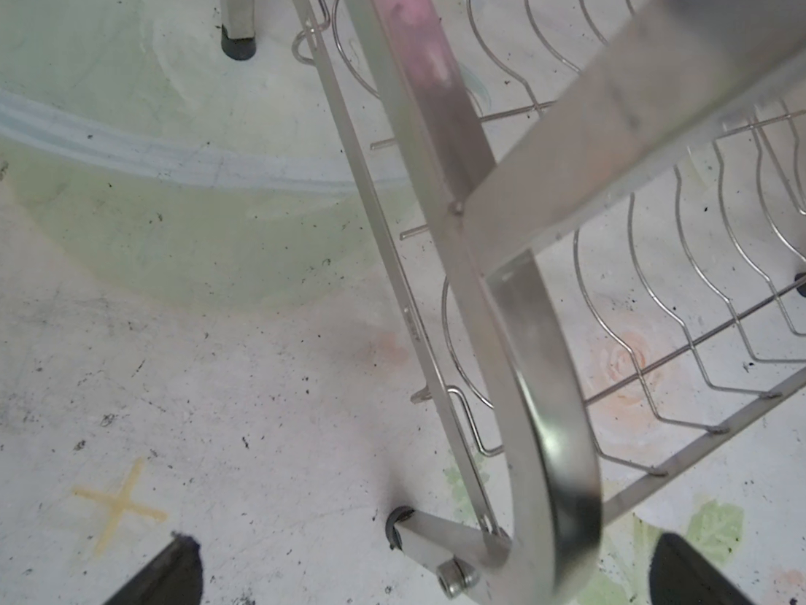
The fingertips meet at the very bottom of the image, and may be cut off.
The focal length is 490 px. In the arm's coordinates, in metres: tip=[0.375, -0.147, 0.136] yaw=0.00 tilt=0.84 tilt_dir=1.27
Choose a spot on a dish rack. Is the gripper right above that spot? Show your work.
Dish rack: at (550, 457)
Going straight down, the gripper lands at: (329, 513)
Offset right in the image: about 0.019 m
Offset up in the image: about 0.019 m
Image right, in the arm's axes = (cos(yaw), sin(yaw)) = (cos(0.00), sin(0.00)) = (1.000, 0.000)
Image up, in the arm's axes = (-sin(yaw), cos(yaw)) = (0.000, 1.000)
Move = offset right * image right + offset up * image up = 0.019 * (1.000, 0.000) + 0.019 * (0.000, 1.000) = (0.019, 0.019) m
Goal = tip + move = (0.375, -0.147) + (0.019, 0.019) = (0.394, -0.128) m
Distance to move = sqrt(0.019^2 + 0.019^2) = 0.027 m
Lined up (within 0.02 m)? 0.027 >= 0.02, so no
